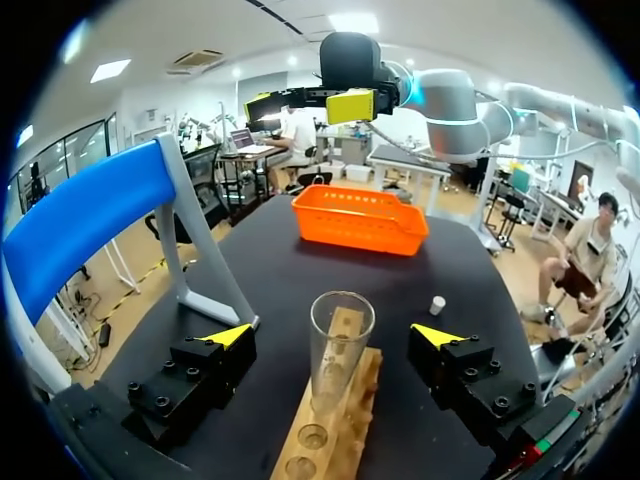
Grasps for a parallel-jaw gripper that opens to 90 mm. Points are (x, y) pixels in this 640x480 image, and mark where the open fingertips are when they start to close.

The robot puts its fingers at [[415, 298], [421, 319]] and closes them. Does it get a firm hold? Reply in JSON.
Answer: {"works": false, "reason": "misses"}

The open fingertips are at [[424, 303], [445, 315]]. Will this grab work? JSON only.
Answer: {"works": true}

